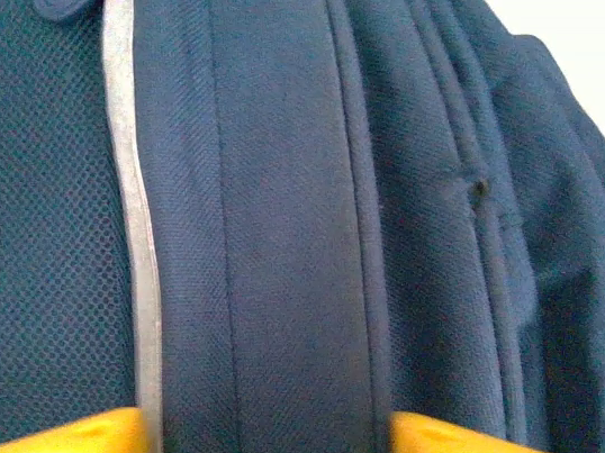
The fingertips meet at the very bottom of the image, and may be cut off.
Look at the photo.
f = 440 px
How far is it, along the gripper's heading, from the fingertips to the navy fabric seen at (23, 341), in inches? 0.5
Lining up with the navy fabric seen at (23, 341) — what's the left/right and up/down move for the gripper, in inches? left by 2.1, up by 0.6
